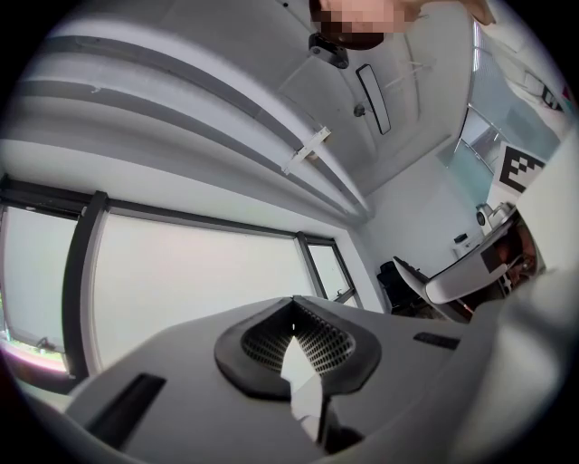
Question: Which one is more distant from the lens: the spot at x=285, y=124 or the spot at x=346, y=142?
Answer: The spot at x=346, y=142

Question: Depth to the spot at x=280, y=127, please. A rough figure will do.
Answer: 170 cm

Question: What's the range from the camera to the spot at x=303, y=140? A rough figure will do.
Answer: 80 cm

Question: Is the spot at x=267, y=176 farther from the camera than the spot at x=327, y=223?
Answer: No

Question: Range to the spot at x=273, y=172? A rough figure will do.
Answer: 100 cm

Question: How far is it from the spot at x=280, y=127 over to the spot at x=267, y=176? A rough figure will do.
Answer: 127 cm

